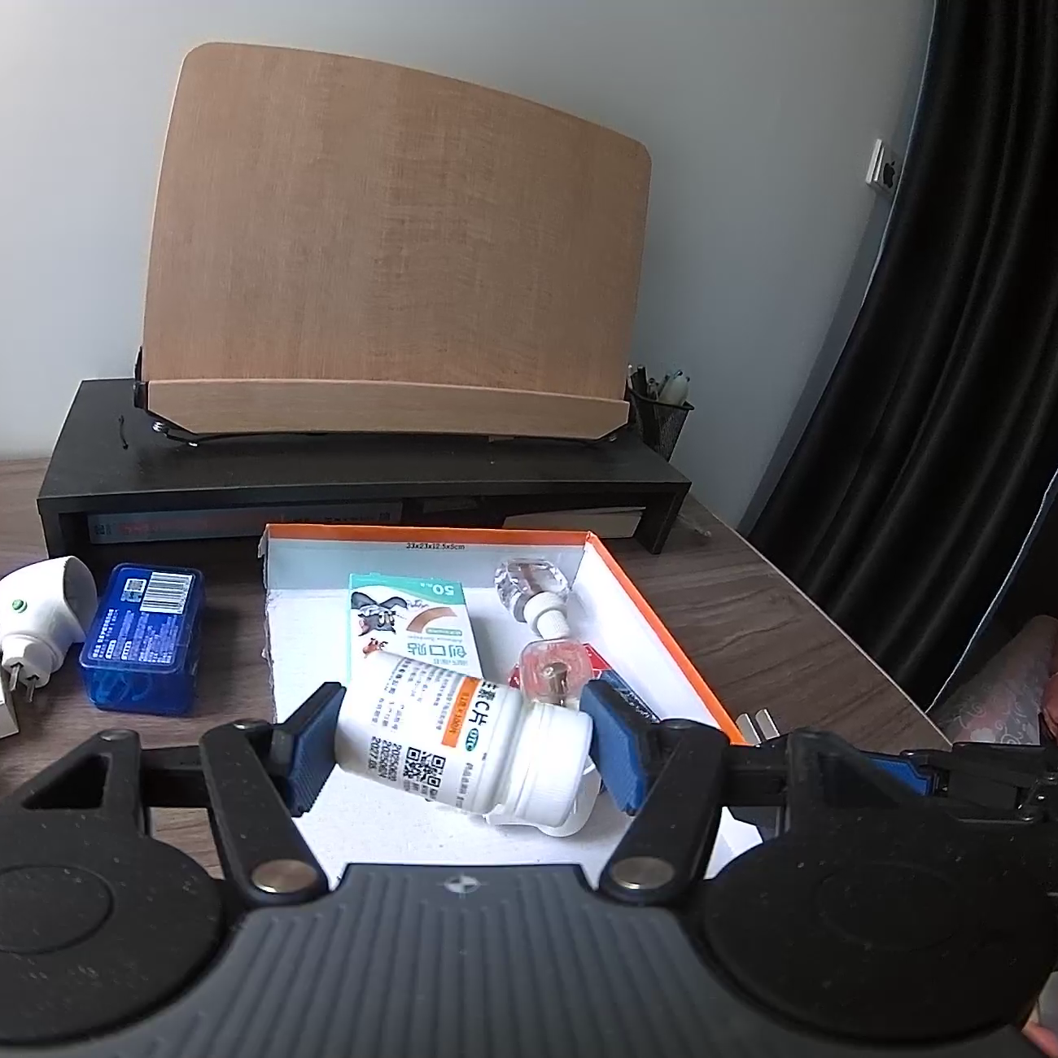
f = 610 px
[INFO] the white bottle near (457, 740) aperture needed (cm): 2.9
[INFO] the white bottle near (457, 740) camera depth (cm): 12.5
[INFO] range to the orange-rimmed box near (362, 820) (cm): 26.4
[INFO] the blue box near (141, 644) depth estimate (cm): 27.8
